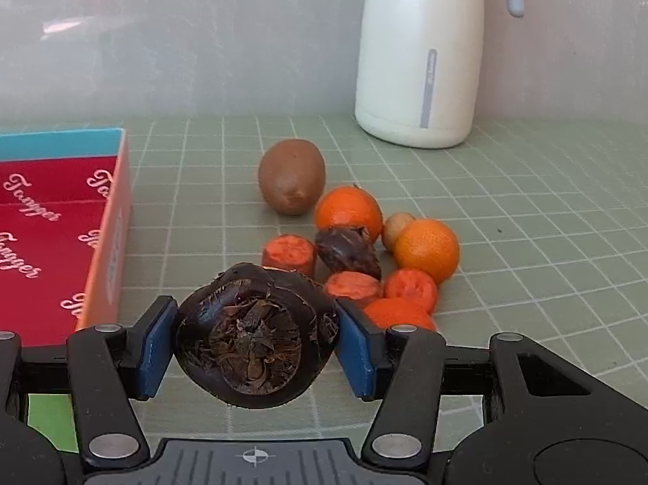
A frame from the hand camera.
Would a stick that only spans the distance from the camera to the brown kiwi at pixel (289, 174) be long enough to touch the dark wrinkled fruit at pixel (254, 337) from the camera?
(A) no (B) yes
B

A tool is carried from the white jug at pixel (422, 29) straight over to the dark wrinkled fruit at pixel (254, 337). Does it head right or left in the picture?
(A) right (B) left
B

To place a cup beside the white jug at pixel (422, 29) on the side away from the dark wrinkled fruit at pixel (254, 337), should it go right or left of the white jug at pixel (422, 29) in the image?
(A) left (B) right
B

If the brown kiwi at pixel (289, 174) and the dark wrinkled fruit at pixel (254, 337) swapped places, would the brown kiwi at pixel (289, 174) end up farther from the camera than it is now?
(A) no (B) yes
A

